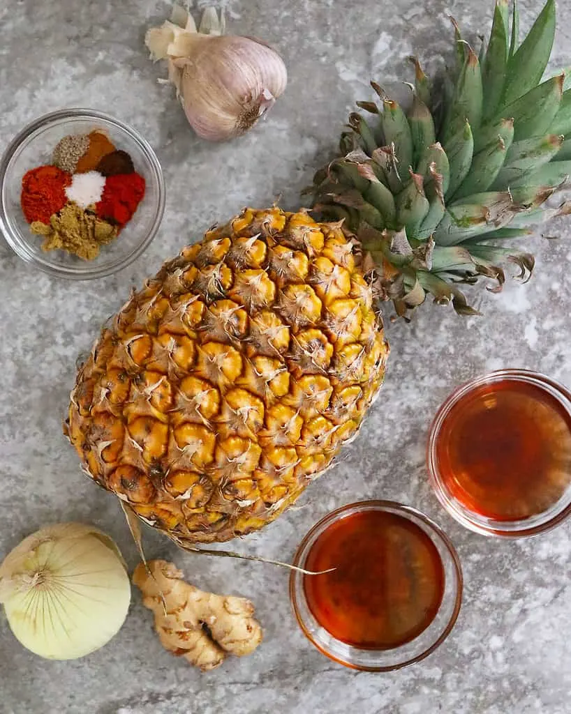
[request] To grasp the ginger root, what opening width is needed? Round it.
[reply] 0.04 m
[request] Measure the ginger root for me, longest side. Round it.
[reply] 0.08 m
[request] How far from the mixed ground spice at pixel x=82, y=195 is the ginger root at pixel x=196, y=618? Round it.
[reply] 0.25 m
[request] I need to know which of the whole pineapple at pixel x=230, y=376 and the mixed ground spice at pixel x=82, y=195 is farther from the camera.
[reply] The mixed ground spice
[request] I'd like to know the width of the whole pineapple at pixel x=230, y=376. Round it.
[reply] 0.12 m
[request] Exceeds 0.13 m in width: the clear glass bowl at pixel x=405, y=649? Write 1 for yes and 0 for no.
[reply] 0
